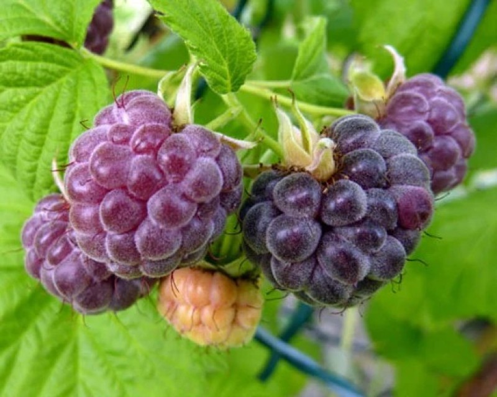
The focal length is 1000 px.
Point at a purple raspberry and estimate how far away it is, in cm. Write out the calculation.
Location: (340, 217)
Opposite edges: (266, 276), (417, 157)
Size in pixels = sqrt((417 - 266)^2 + (276 - 157)^2) = 192 px
Actual size: about 1.8 cm
Depth = focal length * actual size / size in pixels = 1000 * 1.8 / 192 = 9.4 cm
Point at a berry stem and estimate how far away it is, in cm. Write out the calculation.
Location: (289, 102)
Opposite edges: (241, 87), (354, 113)
Size in pixels = sqrt((354 - 241)^2 + (113 - 87)^2) = 116 px
Actual size: about 1.3 cm
Depth = focal length * actual size / size in pixels = 1000 * 1.3 / 116 = 11.2 cm
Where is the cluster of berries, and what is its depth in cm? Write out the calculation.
Location: (282, 216)
Opposite edges: (25, 247), (463, 172)
Size in pixels = sqrt((463 - 25)^2 + (247 - 172)^2) = 444 px
Actual size: about 4.2 cm
Depth = focal length * actual size / size in pixels = 1000 * 4.2 / 444 = 9.5 cm
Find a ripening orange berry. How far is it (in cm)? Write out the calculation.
Location: (210, 307)
Opposite edges: (159, 292), (259, 321)
Size in pixels = sqrt((259 - 159)^2 + (321 - 292)^2) = 104 px
Actual size: about 1.1 cm
Depth = focal length * actual size / size in pixels = 1000 * 1.1 / 104 = 10.6 cm
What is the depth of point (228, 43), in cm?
9.9
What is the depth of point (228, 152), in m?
0.093
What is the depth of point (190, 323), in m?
0.111
